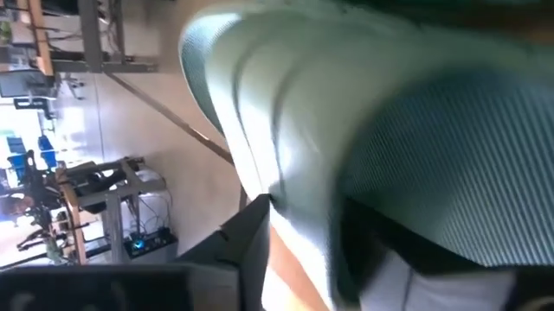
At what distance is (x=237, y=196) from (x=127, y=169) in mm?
1601

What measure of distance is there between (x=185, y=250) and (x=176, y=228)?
0.240 meters

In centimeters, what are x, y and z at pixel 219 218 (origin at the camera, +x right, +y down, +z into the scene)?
(-47.6, 47.7, 222.4)

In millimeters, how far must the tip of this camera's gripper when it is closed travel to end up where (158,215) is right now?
3216

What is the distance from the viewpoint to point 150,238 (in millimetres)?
2922

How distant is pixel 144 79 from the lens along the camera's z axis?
270.2 cm

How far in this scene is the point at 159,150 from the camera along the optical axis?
273.0cm

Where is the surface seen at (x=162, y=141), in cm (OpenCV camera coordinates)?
(-111.2, -16.1, 265.5)

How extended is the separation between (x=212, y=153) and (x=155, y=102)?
3.135 ft

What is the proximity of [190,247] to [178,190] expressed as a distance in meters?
0.562

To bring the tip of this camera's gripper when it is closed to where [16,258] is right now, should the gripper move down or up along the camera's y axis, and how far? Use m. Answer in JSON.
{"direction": "down", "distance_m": 1.066}

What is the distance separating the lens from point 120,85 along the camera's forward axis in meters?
3.080

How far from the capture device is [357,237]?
3.33 inches

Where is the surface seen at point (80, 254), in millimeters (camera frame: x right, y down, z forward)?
(-1860, 900, 2586)

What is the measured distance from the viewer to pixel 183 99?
2.271 m

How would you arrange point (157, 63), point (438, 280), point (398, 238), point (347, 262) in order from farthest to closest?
1. point (157, 63)
2. point (347, 262)
3. point (398, 238)
4. point (438, 280)

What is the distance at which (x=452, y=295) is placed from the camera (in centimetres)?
4.6

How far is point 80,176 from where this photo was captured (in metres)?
2.747

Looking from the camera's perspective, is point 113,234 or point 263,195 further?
point 113,234

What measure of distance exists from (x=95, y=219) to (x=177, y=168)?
3.921 ft

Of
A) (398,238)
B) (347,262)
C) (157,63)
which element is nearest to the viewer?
(398,238)

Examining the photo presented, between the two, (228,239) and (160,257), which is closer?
(228,239)

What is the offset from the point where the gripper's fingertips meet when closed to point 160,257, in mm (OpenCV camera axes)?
(-1236, 1002, 2764)

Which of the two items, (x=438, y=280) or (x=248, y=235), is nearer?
(x=438, y=280)

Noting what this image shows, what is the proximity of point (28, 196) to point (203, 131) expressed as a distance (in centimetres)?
217.0

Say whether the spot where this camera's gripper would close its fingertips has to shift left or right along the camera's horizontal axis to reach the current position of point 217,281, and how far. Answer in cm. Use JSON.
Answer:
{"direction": "left", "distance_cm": 2.0}

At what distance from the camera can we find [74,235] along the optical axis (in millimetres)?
2479
